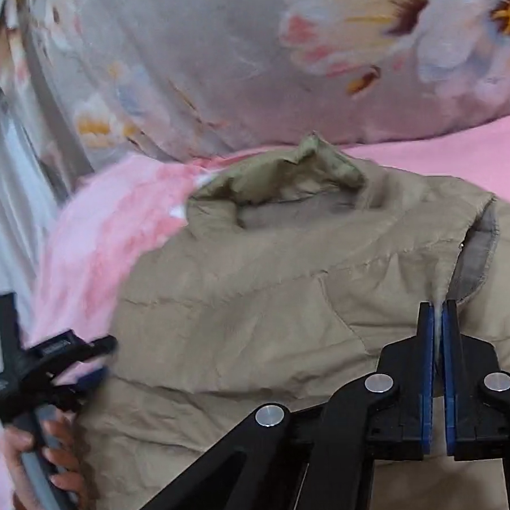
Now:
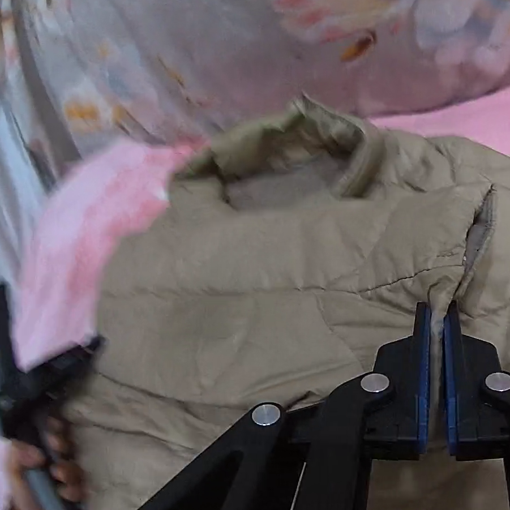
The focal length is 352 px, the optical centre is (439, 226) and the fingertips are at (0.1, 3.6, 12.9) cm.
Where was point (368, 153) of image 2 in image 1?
[372, 193]
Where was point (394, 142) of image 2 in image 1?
[396, 182]
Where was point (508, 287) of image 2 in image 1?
[488, 327]
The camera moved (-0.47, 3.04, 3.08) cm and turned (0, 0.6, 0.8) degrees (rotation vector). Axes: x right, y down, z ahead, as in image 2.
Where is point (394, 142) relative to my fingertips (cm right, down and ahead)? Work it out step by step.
In image 1: (396, 182)
Lens distortion: small
Without the rotation = (396, 182) rotated by (0, -0.6, -0.8) degrees = (392, 183)
Disparity in y = 183 - 142 = 41 px
Pixels from centre = 183 - 226 = -43 px
Depth = (focal length * move down - pixels from centre * move ahead) / disparity = (352 * 3.04 - (-43) * 3.08) / 41 = (1070.08 - (-132.44)) / 41 = 1202.52 / 41 = 29.3 cm
Right of the camera ≈ -3.9 cm
Down from the camera ≈ -7.2 cm
From the fingertips = (right, down, depth) - fingertips = (-3.9, -7.2, 29.3) - (0.1, 3.6, 12.9) = (-4.0, -10.8, 16.4) cm
Between the fingers? no
